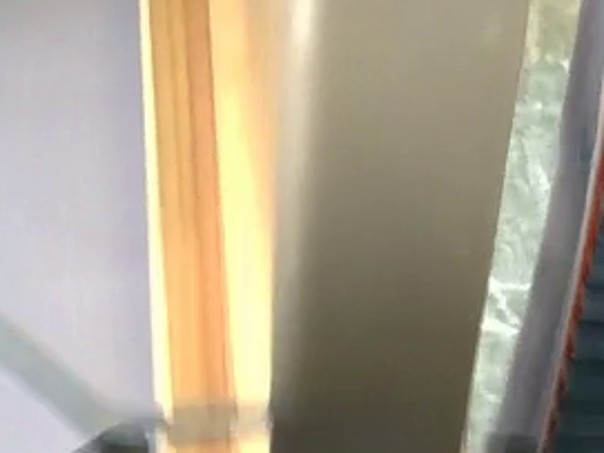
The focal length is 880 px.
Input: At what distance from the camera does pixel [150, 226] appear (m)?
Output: approximately 0.607 m
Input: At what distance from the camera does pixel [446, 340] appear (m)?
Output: approximately 0.115 m
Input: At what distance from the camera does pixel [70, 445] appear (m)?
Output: approximately 0.574 m
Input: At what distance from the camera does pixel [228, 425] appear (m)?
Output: approximately 0.582 m
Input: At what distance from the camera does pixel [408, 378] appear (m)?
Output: approximately 0.117 m
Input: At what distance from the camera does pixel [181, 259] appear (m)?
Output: approximately 0.599 m
